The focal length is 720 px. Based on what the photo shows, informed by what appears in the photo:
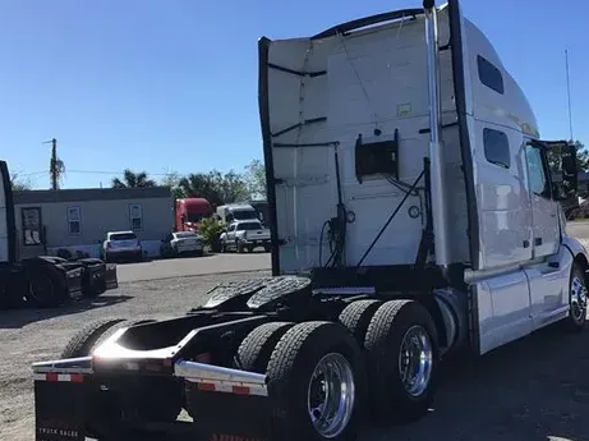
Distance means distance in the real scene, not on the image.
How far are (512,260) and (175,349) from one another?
15.1 ft

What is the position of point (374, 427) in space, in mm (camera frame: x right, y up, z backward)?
(673, -1729, -5985)

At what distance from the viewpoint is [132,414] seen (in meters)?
5.69

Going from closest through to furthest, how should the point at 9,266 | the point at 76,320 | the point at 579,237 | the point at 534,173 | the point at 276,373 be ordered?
the point at 276,373 → the point at 534,173 → the point at 76,320 → the point at 9,266 → the point at 579,237

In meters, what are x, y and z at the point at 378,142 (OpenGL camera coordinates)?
(0.92, 0.85, -7.82)

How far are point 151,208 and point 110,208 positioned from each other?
2.56m

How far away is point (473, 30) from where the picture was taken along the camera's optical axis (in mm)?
7297

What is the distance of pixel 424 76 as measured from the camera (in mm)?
7518

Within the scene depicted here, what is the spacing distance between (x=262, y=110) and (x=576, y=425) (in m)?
4.75

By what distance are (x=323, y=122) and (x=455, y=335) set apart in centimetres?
299

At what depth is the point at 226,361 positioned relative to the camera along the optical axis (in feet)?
17.9

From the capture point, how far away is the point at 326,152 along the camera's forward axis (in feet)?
27.4

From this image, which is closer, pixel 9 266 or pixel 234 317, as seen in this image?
pixel 234 317

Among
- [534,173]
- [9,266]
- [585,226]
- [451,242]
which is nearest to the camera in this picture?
[451,242]

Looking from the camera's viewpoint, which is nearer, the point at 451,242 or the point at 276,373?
the point at 276,373

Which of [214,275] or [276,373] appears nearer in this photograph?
[276,373]

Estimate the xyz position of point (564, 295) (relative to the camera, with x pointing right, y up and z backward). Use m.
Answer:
(3.59, -1.00, -9.41)

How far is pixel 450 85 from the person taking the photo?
7541 mm

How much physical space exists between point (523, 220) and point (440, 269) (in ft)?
6.25

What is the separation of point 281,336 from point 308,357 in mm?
367

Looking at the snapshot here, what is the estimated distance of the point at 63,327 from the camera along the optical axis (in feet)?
44.4

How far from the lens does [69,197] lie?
45.7m

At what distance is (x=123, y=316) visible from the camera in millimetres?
14724
